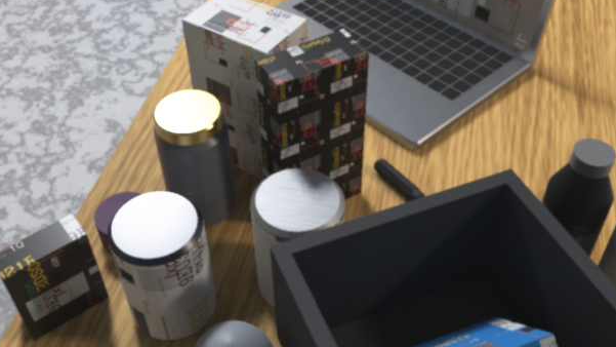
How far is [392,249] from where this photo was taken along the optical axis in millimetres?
554

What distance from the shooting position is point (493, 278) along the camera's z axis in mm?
619

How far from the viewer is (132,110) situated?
6.430ft

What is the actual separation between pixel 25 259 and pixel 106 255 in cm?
11.8

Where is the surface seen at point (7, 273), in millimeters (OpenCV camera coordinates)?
(-230, 77, 535)

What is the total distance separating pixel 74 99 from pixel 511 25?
1480 millimetres

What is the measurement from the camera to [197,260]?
54.4 centimetres

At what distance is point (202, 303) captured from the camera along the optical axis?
579 mm

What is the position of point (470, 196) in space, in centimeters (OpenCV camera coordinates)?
(12.2, 1.7, 54.6)

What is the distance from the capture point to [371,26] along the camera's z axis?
88.9cm

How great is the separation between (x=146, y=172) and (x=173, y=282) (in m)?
0.222

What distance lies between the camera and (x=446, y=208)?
544 mm

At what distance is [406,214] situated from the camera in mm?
532

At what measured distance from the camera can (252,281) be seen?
0.636m

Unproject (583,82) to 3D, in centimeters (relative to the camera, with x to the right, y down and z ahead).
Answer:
(31.2, -10.3, 82.5)
